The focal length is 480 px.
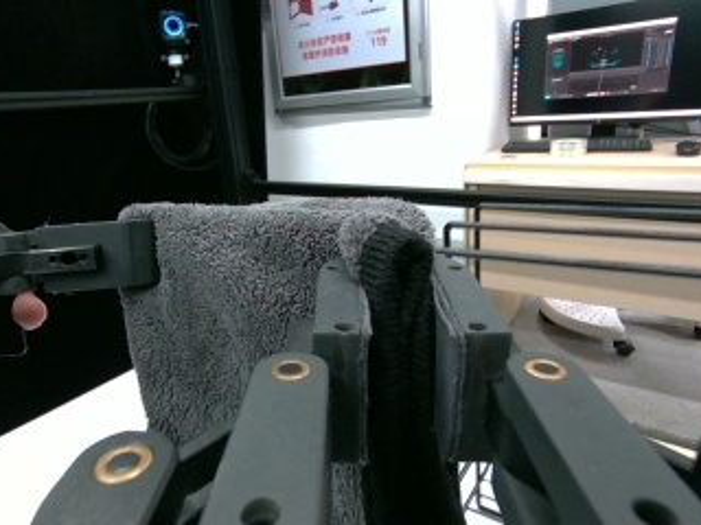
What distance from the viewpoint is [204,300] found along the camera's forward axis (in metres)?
0.161

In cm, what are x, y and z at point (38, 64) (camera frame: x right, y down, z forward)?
(-81.7, -51.9, 123.3)

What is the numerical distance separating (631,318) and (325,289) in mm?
2209

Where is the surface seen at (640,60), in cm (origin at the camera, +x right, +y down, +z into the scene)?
(91.1, -63.6, 148.5)

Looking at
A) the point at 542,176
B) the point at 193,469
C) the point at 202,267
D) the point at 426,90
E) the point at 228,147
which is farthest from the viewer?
the point at 228,147

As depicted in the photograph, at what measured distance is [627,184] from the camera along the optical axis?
1213 millimetres

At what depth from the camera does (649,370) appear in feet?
5.309

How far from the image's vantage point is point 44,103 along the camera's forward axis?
1.198 metres

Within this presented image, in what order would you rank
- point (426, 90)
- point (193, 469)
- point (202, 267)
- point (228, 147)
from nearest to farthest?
point (193, 469)
point (202, 267)
point (426, 90)
point (228, 147)

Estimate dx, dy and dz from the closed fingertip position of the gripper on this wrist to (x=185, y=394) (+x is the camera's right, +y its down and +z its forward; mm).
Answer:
(-69, 42, 61)

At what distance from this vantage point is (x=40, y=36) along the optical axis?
4.034 feet

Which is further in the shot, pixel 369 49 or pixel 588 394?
pixel 369 49

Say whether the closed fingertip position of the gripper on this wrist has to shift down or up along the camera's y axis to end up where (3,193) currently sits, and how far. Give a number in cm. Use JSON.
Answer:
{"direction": "up", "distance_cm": 18.5}

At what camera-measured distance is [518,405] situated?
0.215 ft

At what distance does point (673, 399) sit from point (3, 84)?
6.824 ft

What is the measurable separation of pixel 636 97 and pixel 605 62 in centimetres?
15.2

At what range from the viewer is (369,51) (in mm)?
1526

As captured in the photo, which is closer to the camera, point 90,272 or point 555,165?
point 90,272

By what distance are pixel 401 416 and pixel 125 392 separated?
63.1 cm

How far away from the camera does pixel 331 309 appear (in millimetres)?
82

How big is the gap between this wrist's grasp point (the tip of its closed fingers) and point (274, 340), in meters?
0.039

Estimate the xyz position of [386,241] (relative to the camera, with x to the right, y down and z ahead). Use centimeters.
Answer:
(0.7, -0.4, 9.2)

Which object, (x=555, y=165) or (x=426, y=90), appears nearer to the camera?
(x=555, y=165)

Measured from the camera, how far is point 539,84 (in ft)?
5.528

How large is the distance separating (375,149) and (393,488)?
5.280 ft

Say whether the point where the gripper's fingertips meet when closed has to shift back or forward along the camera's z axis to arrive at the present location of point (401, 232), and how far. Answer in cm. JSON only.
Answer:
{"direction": "back", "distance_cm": 2.0}

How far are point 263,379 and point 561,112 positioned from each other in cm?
185.0
